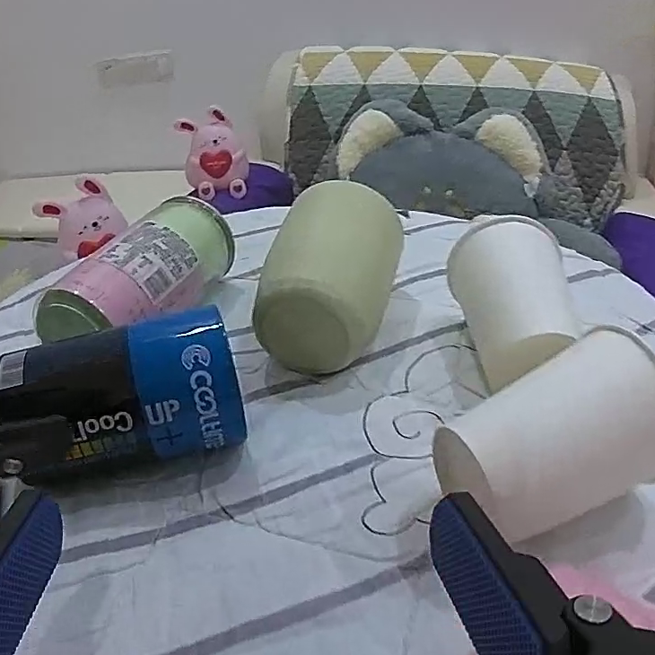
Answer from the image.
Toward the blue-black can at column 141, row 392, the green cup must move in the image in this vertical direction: down.
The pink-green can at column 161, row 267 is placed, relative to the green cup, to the left in this shot.
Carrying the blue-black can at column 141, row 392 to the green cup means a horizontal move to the right in the frame.
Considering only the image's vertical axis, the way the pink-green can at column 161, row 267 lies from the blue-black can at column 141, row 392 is up.
